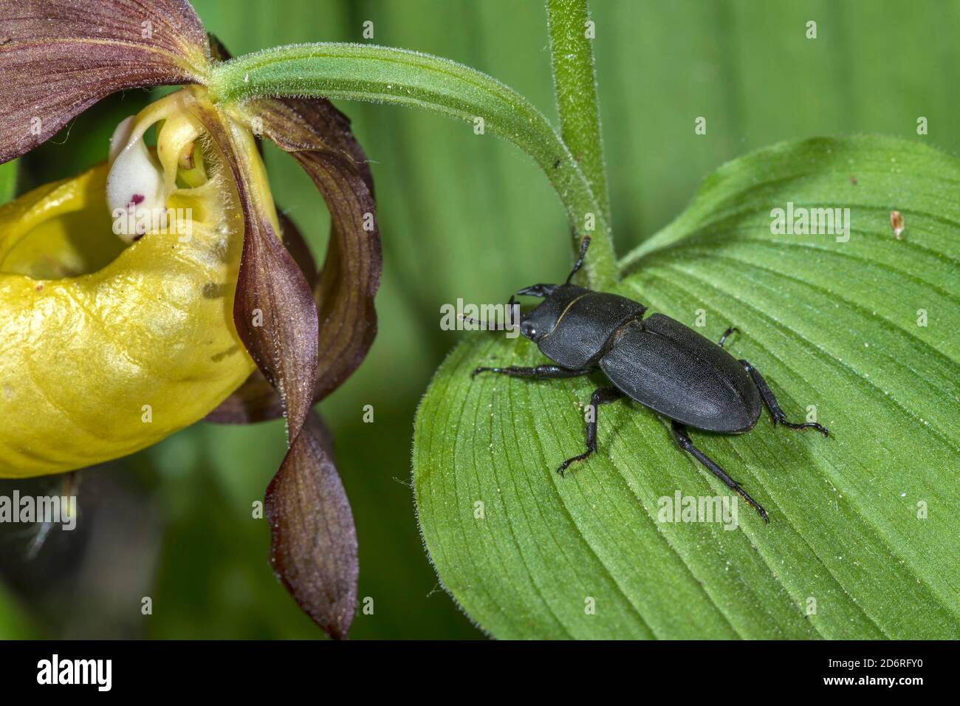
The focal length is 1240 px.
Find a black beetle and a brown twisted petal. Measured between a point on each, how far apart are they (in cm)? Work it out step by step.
Black beetle: pixel (646, 365), depth ≈ 9.6 cm
Brown twisted petal: pixel (292, 374), depth ≈ 9.3 cm
Gap in the image plane ≈ 2.7 cm
Depth gap = 9.6 - 9.3 = 0.3 cm
Distance = √(gap in the image plane² + depth gap²) = √(2.7² + 0.3²) = 2.7 cm
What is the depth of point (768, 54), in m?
0.124
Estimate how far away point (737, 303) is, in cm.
9.9
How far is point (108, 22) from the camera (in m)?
0.090
